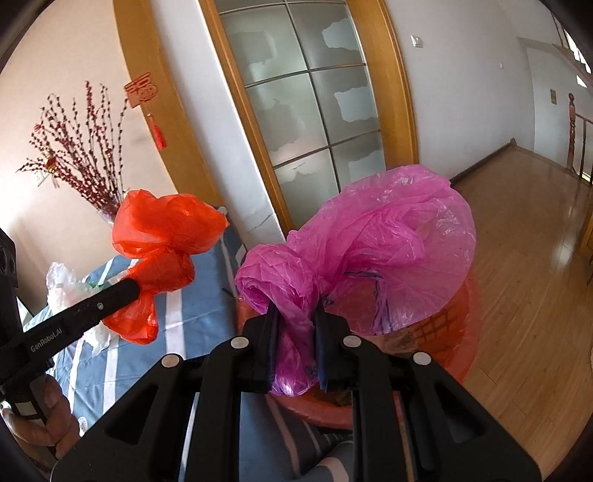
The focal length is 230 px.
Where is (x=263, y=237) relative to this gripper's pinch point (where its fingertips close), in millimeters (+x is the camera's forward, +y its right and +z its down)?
(1002, -163, -55)

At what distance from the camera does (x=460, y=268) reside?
9.8cm

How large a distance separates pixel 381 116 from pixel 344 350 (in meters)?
1.646

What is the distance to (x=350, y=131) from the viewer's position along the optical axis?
1.361m

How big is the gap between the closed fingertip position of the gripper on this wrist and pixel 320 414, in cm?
10.7

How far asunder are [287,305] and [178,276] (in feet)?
0.378

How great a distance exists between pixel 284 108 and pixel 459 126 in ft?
4.714

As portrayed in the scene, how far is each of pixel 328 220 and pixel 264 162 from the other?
87.5 centimetres

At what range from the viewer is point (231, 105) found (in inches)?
30.90

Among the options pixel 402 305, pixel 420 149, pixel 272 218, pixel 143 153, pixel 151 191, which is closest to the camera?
pixel 402 305

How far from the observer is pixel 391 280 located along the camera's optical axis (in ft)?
0.352

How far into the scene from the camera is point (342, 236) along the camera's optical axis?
130 mm

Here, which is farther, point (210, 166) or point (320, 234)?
point (210, 166)

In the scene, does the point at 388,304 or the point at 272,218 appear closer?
the point at 388,304

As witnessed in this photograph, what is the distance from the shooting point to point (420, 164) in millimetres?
1346

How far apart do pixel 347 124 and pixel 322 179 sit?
412 mm

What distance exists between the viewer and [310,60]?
3.398 ft

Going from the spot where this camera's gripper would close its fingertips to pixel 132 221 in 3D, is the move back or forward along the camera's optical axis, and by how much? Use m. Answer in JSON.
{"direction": "forward", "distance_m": 0.025}

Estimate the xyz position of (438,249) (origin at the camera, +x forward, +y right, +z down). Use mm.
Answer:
(104, 75, 4)

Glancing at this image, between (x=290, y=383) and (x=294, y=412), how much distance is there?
10.2cm

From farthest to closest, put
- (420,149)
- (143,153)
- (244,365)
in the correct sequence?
1. (420,149)
2. (143,153)
3. (244,365)

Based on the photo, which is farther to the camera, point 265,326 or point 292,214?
point 292,214

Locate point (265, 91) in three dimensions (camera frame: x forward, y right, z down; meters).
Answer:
(1.049, -0.168, -0.822)

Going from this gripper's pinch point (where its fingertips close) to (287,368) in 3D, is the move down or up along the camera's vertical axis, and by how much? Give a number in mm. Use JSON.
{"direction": "down", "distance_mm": 21}

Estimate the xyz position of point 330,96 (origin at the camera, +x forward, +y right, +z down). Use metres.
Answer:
(1.197, 0.215, -0.896)

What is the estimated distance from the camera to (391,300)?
4.21 inches

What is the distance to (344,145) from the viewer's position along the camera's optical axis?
139.3 cm
